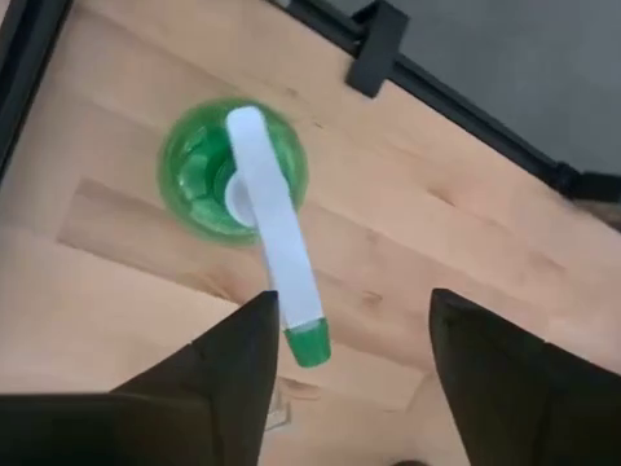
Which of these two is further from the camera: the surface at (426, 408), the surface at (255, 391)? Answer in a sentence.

The surface at (426, 408), it's more distant.

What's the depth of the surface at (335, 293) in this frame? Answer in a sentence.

I'd estimate 336 millimeters.

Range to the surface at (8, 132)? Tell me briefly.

Maybe 234 millimeters.

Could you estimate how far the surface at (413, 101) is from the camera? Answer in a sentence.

I'd estimate 318 millimeters.

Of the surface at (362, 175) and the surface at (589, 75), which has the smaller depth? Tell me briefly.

The surface at (362, 175).

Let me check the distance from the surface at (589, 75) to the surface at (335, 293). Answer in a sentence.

That's roughly 1443 millimeters.

